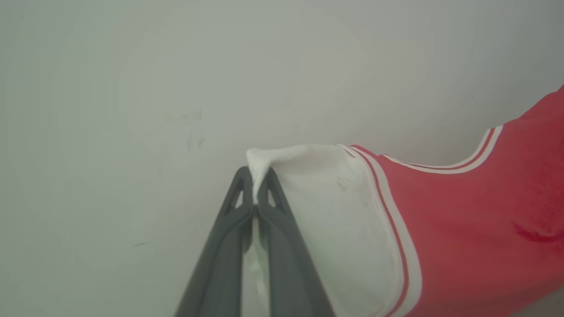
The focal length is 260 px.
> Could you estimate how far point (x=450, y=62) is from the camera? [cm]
33 cm
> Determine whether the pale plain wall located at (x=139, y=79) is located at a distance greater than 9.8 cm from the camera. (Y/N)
Y
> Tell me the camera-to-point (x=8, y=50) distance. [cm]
19 cm
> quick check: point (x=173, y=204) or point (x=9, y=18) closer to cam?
Point (x=9, y=18)
